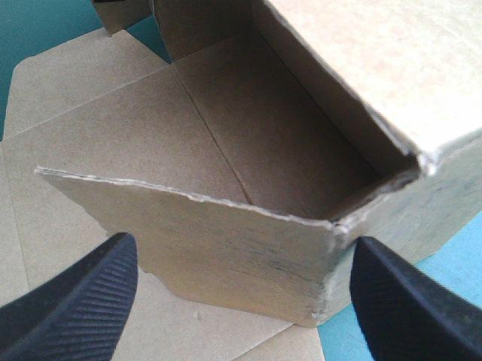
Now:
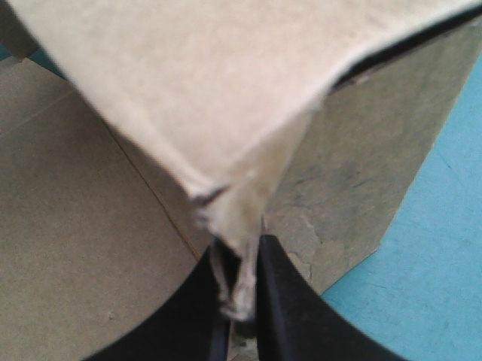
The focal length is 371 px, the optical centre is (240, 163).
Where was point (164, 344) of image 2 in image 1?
on the gripper
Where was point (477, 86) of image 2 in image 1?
out of view
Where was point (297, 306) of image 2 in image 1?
on the gripper
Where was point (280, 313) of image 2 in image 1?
on the gripper
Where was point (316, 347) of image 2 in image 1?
on the gripper
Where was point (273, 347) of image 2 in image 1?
on the gripper
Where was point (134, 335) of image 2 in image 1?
on the gripper
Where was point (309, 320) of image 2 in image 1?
on the gripper
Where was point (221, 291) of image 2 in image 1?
on the gripper
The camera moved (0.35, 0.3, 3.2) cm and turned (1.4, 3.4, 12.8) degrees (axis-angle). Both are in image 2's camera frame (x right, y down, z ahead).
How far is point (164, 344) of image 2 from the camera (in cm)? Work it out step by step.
Same point in image 1: it moves with the camera, so can't triangulate
Estimated depth ≈ 6.3 cm
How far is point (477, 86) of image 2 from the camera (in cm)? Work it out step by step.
Same point in image 1: out of view, so can't triangulate
Estimated depth ≈ 27.7 cm
